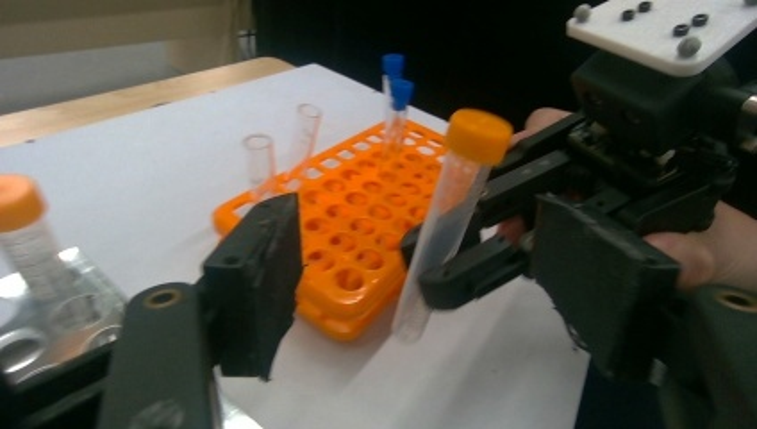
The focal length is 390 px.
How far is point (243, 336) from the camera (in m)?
0.075
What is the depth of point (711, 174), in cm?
14.7
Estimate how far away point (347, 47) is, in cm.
135.0
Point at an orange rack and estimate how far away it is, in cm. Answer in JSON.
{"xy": [363, 192], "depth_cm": 30.5}
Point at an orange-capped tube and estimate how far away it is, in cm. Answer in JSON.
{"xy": [27, 243], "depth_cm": 14.7}
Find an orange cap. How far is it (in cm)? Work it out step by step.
Location: (479, 133)
Edges: (448, 126), (507, 145)
Size in the image = sqrt((507 - 448)**2 + (145 - 126)**2) = 62 px
Actual size ~ 2.0 cm
Depth = focal length * actual size / size in the image = 390 * 2.0 / 62 = 12.6 cm
